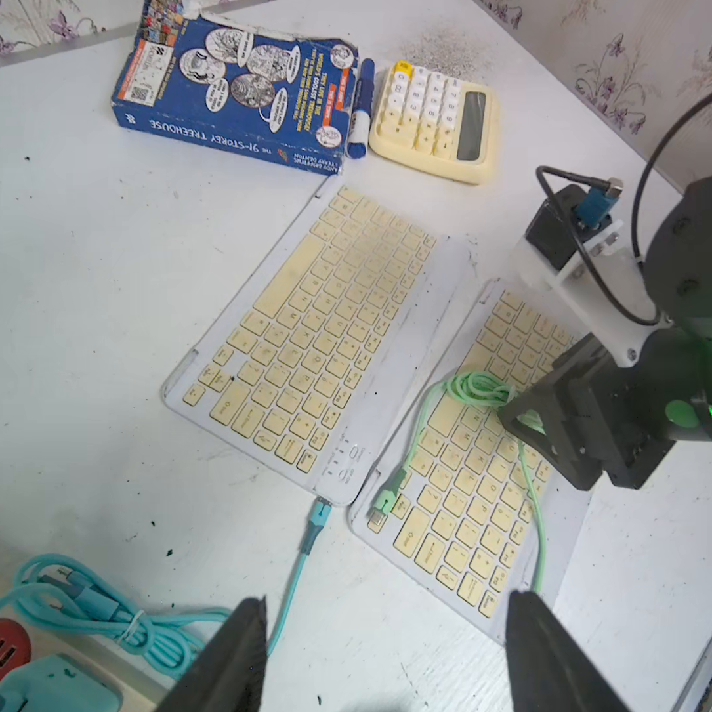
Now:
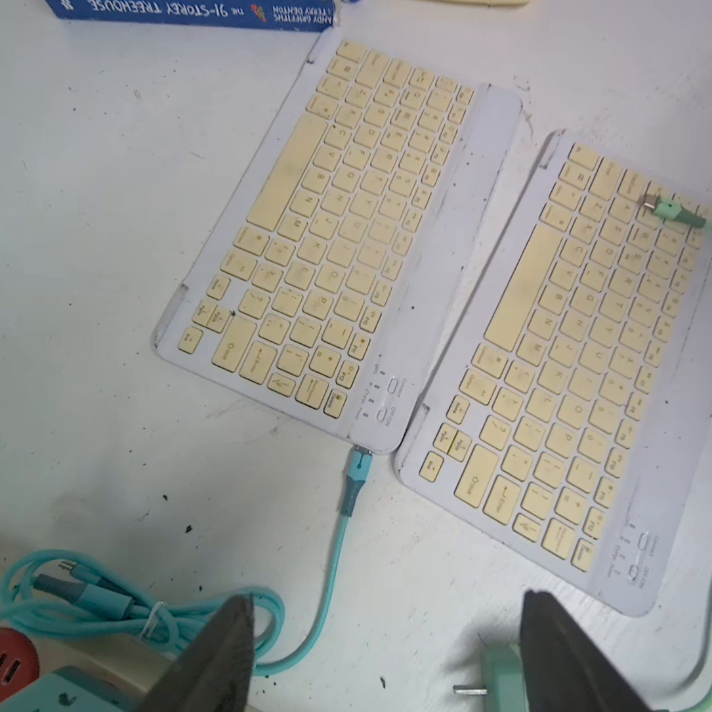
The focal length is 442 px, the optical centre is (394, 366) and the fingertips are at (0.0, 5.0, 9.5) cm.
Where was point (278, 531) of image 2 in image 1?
[246, 562]
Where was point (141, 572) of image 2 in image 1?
[124, 585]
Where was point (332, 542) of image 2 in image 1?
[290, 575]
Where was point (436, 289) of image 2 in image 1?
[395, 381]
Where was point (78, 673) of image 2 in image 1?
[70, 659]
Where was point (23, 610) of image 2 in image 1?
[28, 602]
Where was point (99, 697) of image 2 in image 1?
[92, 679]
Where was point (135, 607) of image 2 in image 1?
[120, 613]
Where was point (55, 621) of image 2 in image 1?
[55, 615]
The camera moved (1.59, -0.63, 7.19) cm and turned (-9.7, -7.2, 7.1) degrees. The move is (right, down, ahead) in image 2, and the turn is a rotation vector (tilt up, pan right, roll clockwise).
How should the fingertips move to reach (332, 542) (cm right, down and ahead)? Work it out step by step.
In image 1: (290, 575)
Lens distortion: small, but non-square pixels can throw off triangulation
Depth ≈ 23.0 cm
Right of the camera ≈ -3.2 cm
Down from the camera ≈ 8.6 cm
From the fingertips = (right, down, depth) − fingertips = (-3.2, 8.6, 23.0) − (0.0, 5.0, 9.5) = (-3.2, 3.6, 13.5) cm
If I closed now, would that point be between the fingertips? no
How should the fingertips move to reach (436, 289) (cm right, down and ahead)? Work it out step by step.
In image 1: (395, 381)
Lens distortion: small, but non-square pixels can throw off triangulation
Depth ≈ 26.5 cm
Right of the camera ≈ 2.5 cm
Down from the camera ≈ -4.3 cm
From the fingertips = (right, down, depth) − fingertips = (2.5, -4.3, 26.5) − (0.0, 5.0, 9.5) = (2.5, -9.3, 17.0) cm
If I closed now, would that point be between the fingertips? no
